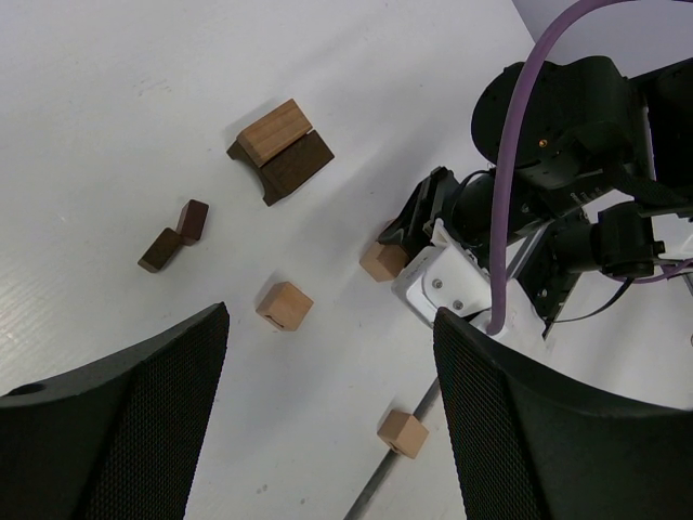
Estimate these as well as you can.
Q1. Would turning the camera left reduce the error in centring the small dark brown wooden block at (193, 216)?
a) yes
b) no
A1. a)

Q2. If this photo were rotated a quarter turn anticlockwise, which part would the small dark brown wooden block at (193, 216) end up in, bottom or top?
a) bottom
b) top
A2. a)

